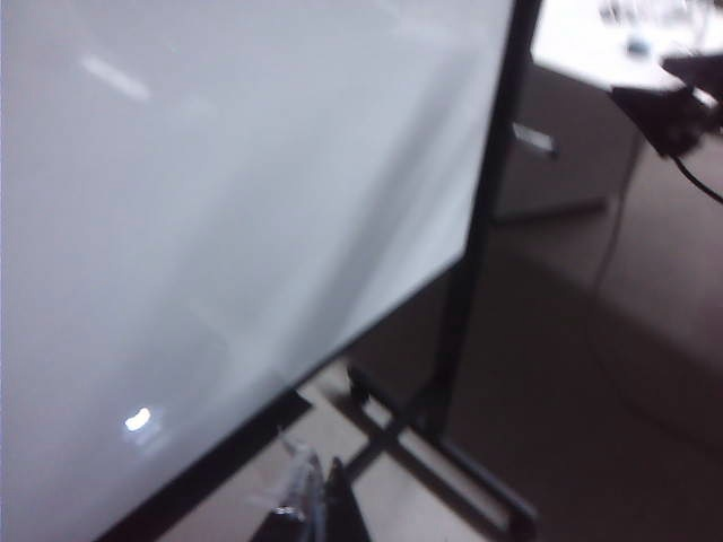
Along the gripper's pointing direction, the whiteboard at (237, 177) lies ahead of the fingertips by 28.8 cm.
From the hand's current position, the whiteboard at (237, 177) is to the left.
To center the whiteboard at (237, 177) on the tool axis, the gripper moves 8.9 cm to the left and 3.9 cm down.
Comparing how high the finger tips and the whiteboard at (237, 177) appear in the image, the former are lower.
